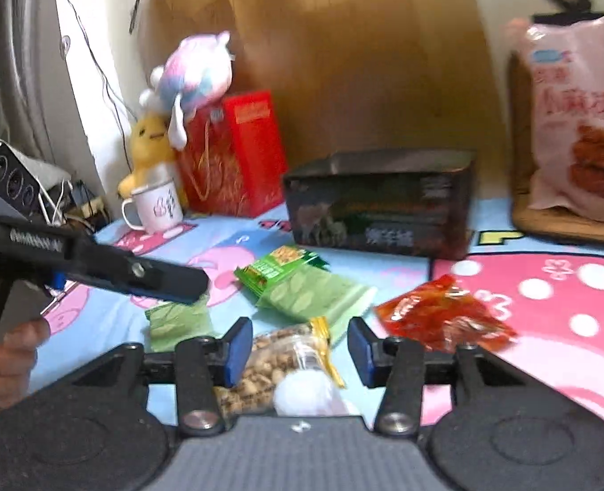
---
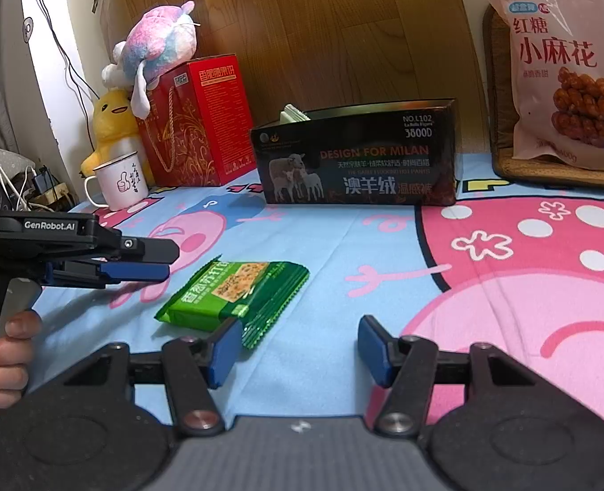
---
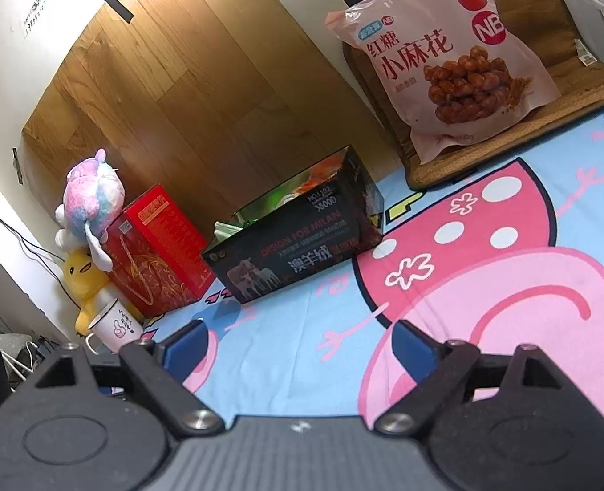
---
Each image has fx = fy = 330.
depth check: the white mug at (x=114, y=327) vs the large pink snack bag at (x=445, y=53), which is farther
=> The white mug
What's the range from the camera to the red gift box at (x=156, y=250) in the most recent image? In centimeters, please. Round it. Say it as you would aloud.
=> Forty-nine centimetres
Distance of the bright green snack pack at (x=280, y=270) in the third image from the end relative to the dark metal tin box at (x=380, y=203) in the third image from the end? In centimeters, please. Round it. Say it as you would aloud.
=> Eleven centimetres
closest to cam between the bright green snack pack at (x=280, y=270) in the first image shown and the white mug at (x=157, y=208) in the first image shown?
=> The bright green snack pack
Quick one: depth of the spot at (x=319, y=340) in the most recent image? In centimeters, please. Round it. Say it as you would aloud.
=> Twenty-six centimetres
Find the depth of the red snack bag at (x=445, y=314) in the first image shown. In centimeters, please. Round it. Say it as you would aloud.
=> Twenty-one centimetres
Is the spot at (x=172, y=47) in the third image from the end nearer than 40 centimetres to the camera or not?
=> No
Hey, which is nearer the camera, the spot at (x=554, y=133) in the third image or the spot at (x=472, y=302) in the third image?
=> The spot at (x=472, y=302) in the third image
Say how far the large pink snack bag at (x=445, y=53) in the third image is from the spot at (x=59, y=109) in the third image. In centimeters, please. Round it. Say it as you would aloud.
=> Seventy centimetres
